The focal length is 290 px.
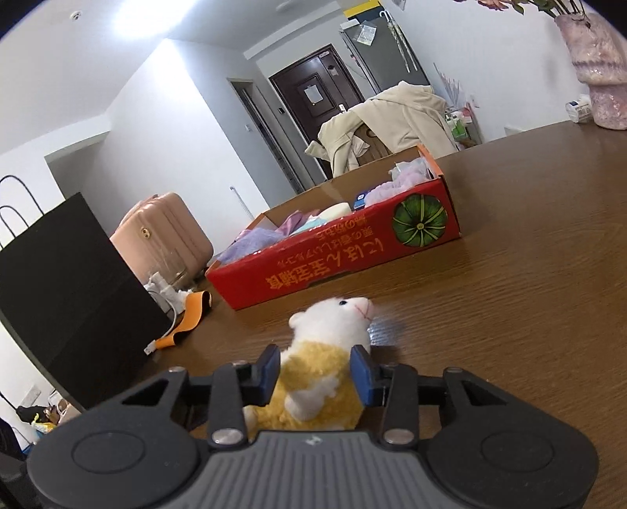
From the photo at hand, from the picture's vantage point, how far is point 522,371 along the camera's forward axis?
138mm

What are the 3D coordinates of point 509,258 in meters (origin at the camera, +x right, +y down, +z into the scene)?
(0.174, -0.023, 0.219)

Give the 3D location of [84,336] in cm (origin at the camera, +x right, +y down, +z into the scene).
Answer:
(-37.6, 8.7, 36.0)

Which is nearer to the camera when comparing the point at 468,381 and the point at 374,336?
the point at 468,381

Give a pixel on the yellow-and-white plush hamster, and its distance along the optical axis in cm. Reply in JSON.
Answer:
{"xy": [325, 364], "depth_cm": 13.6}

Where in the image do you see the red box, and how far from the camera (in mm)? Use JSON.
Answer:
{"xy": [345, 266], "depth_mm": 334}

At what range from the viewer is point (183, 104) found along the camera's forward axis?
236.3cm

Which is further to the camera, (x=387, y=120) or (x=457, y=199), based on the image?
(x=387, y=120)

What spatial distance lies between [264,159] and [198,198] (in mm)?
864

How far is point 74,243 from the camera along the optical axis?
1.232 feet

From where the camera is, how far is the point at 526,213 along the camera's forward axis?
25.1cm

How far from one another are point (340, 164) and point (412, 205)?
891 mm

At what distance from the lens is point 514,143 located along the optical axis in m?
0.42

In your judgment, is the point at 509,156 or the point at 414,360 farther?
the point at 509,156

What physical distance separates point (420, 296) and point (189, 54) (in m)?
3.54

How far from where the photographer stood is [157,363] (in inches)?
16.63

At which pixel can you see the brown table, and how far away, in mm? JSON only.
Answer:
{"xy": [528, 274], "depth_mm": 191}

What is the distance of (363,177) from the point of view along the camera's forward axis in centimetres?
48.5

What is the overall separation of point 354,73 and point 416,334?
4687 millimetres

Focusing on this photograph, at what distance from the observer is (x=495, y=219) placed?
27.3cm
